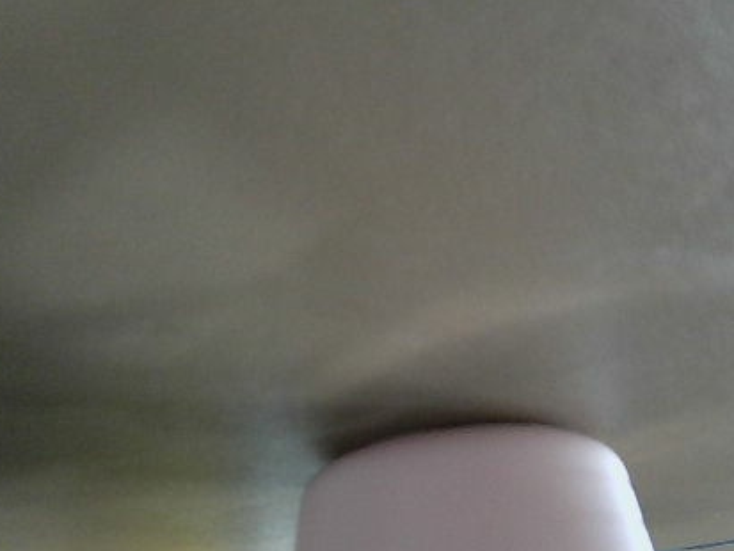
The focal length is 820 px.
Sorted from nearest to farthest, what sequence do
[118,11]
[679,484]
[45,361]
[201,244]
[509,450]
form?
[118,11]
[201,244]
[45,361]
[509,450]
[679,484]

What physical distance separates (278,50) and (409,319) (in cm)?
4.3

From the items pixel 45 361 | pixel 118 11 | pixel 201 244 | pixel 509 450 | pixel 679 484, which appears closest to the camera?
pixel 118 11

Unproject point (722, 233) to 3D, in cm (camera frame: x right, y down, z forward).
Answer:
(3.3, -0.4, 7.4)

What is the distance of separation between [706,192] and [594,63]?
0.071 ft

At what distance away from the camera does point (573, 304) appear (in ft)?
0.285

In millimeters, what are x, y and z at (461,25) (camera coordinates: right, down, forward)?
(6, -15, 48)

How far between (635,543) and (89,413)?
0.263ft

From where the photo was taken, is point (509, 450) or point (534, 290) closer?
point (534, 290)

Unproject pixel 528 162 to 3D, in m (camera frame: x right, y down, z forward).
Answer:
(0.012, -0.009, 0.062)

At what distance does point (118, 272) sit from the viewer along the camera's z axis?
7.5 centimetres

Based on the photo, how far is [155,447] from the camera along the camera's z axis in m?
0.127

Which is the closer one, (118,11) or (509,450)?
(118,11)

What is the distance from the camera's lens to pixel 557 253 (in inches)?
2.97

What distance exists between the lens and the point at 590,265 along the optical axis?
0.256 feet

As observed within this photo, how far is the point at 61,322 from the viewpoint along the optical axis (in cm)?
8.4

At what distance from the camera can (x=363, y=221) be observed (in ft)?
0.225

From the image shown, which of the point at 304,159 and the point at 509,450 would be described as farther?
the point at 509,450

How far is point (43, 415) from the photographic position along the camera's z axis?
0.110 m

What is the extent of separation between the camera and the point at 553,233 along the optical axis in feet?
0.237

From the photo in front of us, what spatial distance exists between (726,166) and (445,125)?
0.078 feet
